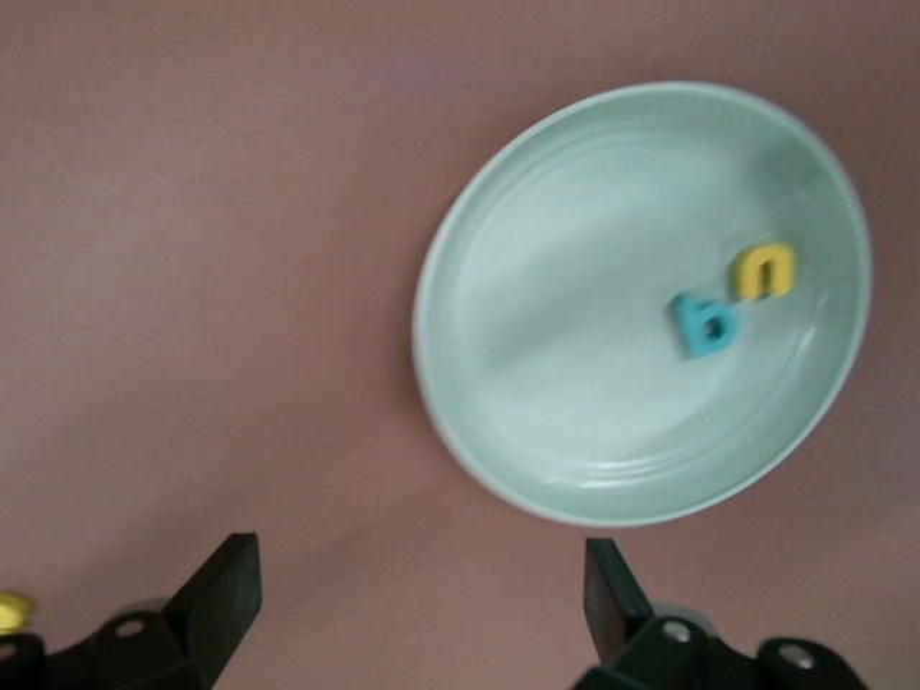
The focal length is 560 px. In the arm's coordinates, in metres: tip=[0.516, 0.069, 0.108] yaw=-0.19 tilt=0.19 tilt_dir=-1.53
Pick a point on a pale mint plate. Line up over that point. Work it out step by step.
Pale mint plate: pixel (567, 394)
Going straight down, the gripper lands at: (428, 401)
Error right in the picture ≈ 0.067 m
Error up in the picture ≈ 0.003 m
Picture right, in the arm's axes = (cos(yaw), sin(yaw)) = (cos(-0.19), sin(-0.19)) = (0.982, -0.189)
Picture up, in the arm's axes = (-sin(yaw), cos(yaw)) = (0.189, 0.982)
Move = error right * picture right + error up * picture up = 0.067 * (0.982, -0.189) + 0.003 * (0.189, 0.982) = (0.066, -0.010) m
New position = tip + move = (0.516, 0.069) + (0.066, -0.010) = (0.582, 0.059) m
Distance to move = sqrt(0.066^2 + (-0.010)^2) = 0.067 m
Lined up before moving (within 0.02 m)? 0.067 >= 0.02, so no
